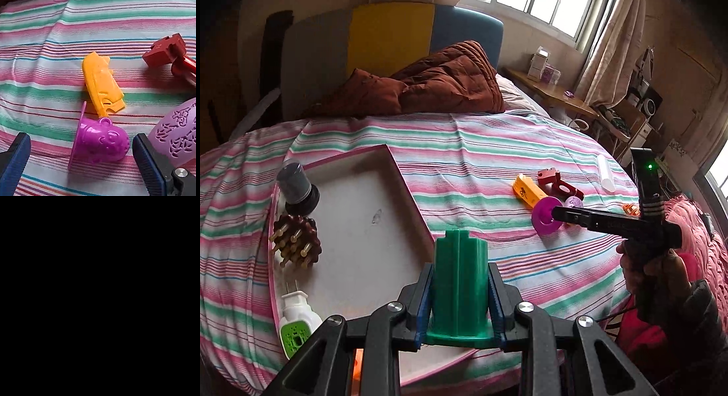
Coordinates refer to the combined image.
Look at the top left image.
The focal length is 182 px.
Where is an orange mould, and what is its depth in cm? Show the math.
Pixel: (102, 84)
Opposite edges: (86, 89), (114, 78)
Apparent span = √((114 − 86)² + (89 − 78)²) = 30 px
Physical span ≈ 2.8 cm
Distance from the camera = focal length × physical span / apparent span = 182 × 2.8 / 30 = 17.0 cm
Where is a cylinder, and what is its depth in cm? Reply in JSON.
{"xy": [194, 72], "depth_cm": 14.2}
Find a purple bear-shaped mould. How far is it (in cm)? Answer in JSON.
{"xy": [99, 143], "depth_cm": 12.4}
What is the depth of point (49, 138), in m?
0.177
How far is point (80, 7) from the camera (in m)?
0.286
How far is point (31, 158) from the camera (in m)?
0.170
